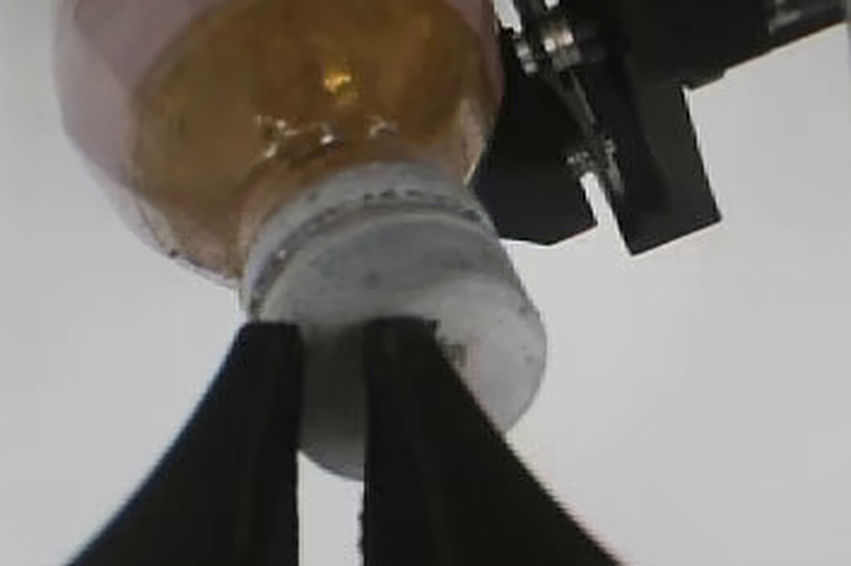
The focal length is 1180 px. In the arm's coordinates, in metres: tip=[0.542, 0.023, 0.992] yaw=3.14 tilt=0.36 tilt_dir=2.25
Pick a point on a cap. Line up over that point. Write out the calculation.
Cap: pixel (406, 311)
Going straight down, the gripper lands at: (339, 415)
Error right in the image ≈ 0.007 m
Error up in the image ≈ 0.013 m
Image right, in the arm's axes = (cos(yaw), sin(yaw)) = (cos(3.14), sin(3.14)) = (-1.000, 0.002)
Image up, in the arm's axes = (-sin(yaw), cos(yaw)) = (-0.002, -1.000)
Move = error right · image right + error up · image up = 0.007 · (-1.000, 0.002) + 0.013 · (-0.002, -1.000) = (-0.007, -0.013) m
Target = tip + move = (0.542, 0.023) + (-0.007, -0.013) = (0.535, 0.010) m
Length of the move = √((-0.007)² + (-0.013)²) = 0.015 m
Already lined up (within 0.02 m)? 0.015 < 0.02, so yes
